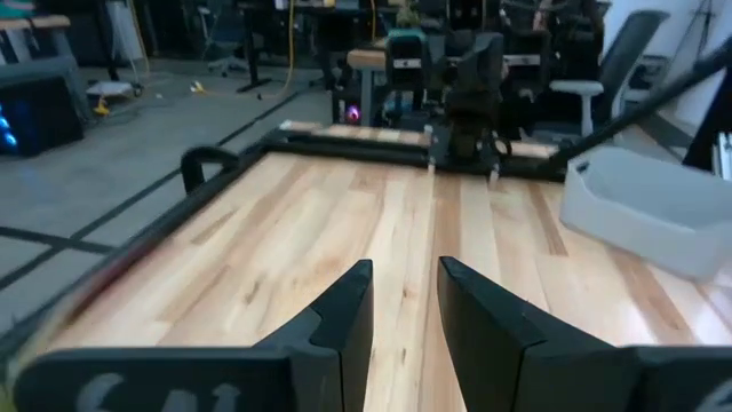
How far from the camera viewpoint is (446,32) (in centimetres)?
44.6

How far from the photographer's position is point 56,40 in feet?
10.347

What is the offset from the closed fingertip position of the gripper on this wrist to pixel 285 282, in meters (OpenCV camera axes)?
(-0.102, 0.060, 0.294)

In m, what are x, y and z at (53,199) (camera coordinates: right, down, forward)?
(-1.952, -0.061, 2.258)

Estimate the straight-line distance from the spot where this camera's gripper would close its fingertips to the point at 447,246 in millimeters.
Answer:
375

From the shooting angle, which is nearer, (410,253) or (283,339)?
(283,339)

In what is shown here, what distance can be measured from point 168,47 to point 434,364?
600.9cm

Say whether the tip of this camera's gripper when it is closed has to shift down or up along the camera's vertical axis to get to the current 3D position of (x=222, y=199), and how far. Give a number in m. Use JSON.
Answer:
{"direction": "up", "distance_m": 0.034}

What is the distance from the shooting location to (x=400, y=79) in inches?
18.88

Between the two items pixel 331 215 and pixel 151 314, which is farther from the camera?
pixel 331 215

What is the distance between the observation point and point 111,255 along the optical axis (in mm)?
404

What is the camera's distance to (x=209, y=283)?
0.398 metres

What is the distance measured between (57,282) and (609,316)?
2043mm

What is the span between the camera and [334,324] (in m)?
0.066

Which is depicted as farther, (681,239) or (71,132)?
(71,132)

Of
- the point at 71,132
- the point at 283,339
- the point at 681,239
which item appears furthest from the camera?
the point at 71,132

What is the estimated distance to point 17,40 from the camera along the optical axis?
3.187 meters

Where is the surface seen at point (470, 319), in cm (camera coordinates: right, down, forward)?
(2.1, 2.3, 7.8)

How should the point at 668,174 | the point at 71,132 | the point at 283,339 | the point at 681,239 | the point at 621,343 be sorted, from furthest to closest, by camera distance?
1. the point at 71,132
2. the point at 668,174
3. the point at 681,239
4. the point at 621,343
5. the point at 283,339

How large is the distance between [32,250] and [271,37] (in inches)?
148.58

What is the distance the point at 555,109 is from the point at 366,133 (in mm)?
1218

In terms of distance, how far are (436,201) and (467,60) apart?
21.8cm

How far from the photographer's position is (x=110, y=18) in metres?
4.006

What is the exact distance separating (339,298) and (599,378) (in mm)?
49

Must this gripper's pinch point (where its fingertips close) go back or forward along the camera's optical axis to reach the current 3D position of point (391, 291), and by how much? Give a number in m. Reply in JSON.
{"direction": "forward", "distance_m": 0.287}

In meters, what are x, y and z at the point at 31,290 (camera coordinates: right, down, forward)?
(-1.442, 0.343, 1.562)

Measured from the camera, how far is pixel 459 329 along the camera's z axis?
0.282 ft
